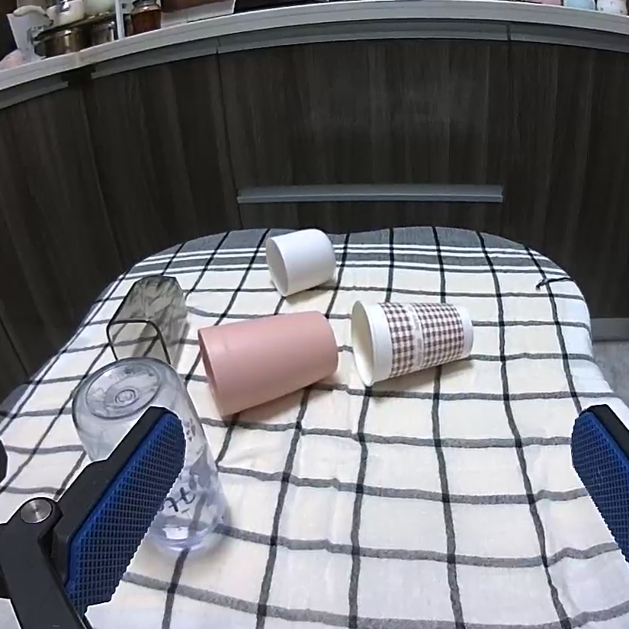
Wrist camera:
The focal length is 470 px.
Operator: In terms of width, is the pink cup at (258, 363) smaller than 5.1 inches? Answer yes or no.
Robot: Yes
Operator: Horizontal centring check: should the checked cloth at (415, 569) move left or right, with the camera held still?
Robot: left
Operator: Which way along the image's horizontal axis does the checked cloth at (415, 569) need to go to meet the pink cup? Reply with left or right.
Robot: left
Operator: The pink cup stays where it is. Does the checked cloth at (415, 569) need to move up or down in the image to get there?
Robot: up
